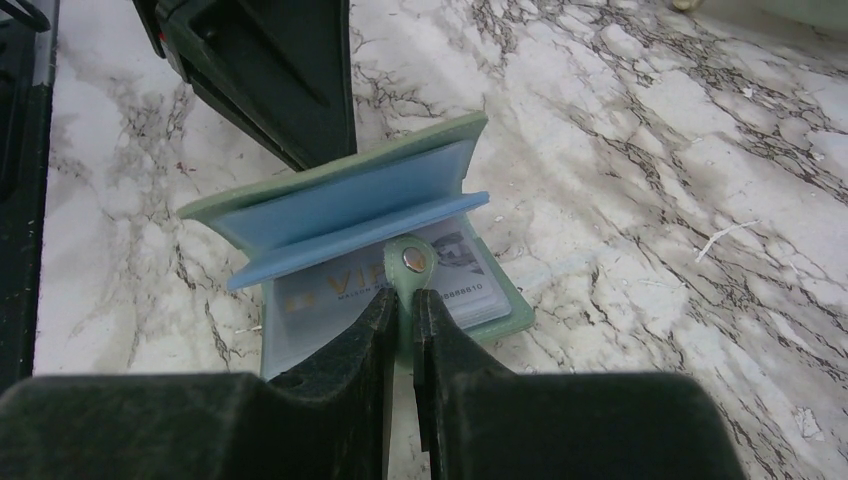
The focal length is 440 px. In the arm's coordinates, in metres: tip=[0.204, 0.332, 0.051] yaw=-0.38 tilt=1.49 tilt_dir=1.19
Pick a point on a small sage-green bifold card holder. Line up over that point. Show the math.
Small sage-green bifold card holder: at (310, 222)
Going straight down, the gripper lands at: (407, 296)
Gap right in the picture ≈ -0.031 m
Gap up in the picture ≈ 0.019 m
Picture right, in the arm's axes = (cos(yaw), sin(yaw)) = (cos(-0.38), sin(-0.38)) = (0.929, -0.371)
Picture up, in the arm's axes = (-sin(yaw), cos(yaw)) = (0.371, 0.929)
Move = gap right × picture right + gap up × picture up = -0.031 × (0.929, -0.371) + 0.019 × (0.371, 0.929) = (-0.022, 0.029) m
Target = tip + move = (0.204, 0.332) + (-0.022, 0.029) = (0.182, 0.361) m
Length of the move = √((-0.022)² + 0.029²) = 0.036 m
Lined up already (within 0.02 m)? 0.036 ≥ 0.02, so no
